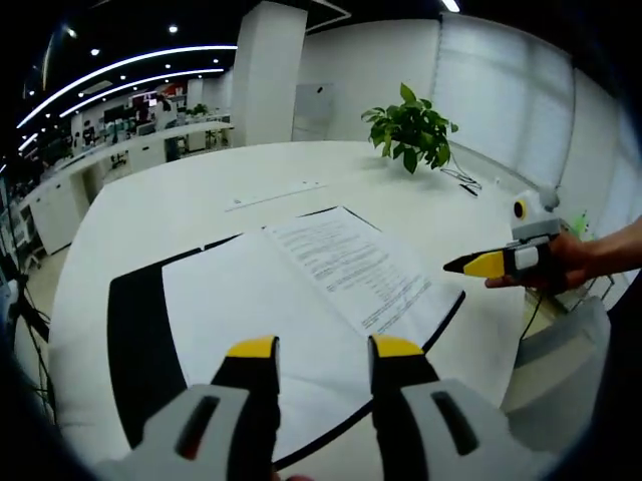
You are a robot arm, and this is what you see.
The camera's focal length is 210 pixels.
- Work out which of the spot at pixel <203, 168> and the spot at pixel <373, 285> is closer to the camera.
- The spot at pixel <373, 285>.
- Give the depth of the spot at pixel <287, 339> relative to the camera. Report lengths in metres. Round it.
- About 0.20 metres.
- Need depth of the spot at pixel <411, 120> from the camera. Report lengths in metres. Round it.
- About 0.70 metres.
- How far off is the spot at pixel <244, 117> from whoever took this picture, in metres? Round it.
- About 2.27 metres.
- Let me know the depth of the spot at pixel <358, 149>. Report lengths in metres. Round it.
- About 1.10 metres.
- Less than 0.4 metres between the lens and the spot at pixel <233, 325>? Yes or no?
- Yes.
